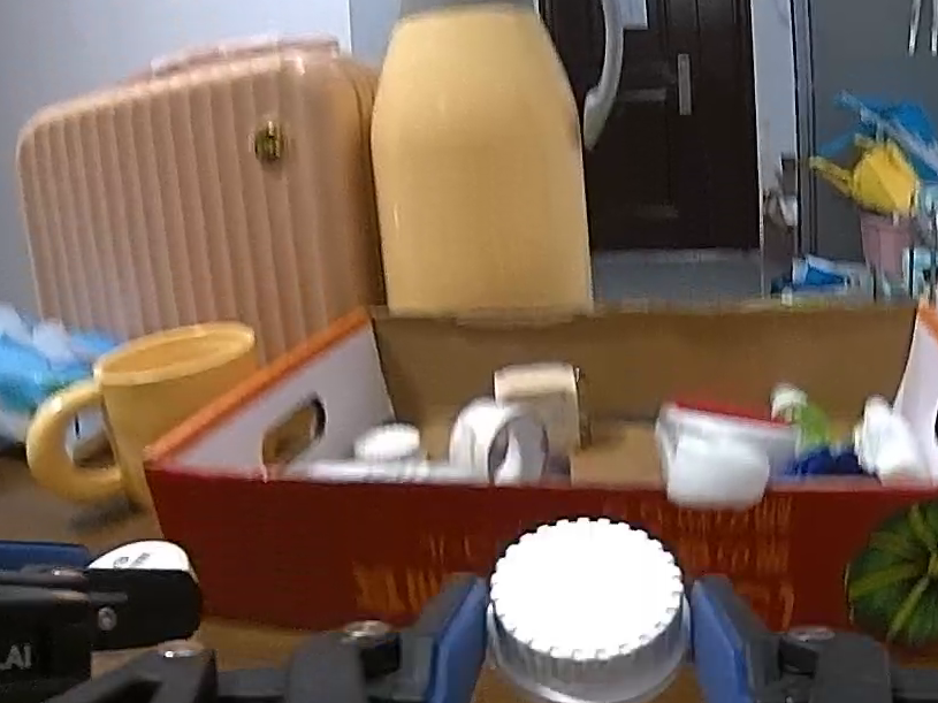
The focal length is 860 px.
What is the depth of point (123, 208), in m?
0.543
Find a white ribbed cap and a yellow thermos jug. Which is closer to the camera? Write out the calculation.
White ribbed cap: pixel (587, 614), depth ≈ 13.8 cm
Yellow thermos jug: pixel (483, 161), depth ≈ 50.2 cm
Depths: 13.8 < 50.2
Closer: white ribbed cap
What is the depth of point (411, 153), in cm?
50.6
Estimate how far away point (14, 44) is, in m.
2.824
